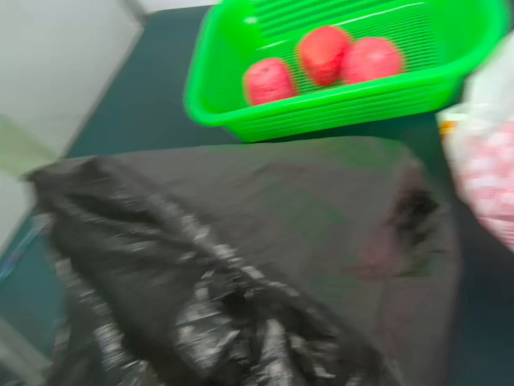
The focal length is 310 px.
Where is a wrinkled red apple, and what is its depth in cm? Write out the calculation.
Location: (267, 78)
Opposite edges: (243, 86), (291, 75)
Span in pixels = √((291 - 243)² + (86 - 75)²) = 49 px
Actual span ≈ 6.8 cm
Distance from the camera = focal length · actual span / span in pixels = 310 · 6.8 / 49 = 43.0 cm
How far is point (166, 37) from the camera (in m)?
0.741
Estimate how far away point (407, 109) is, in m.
0.397
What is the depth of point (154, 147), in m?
0.580
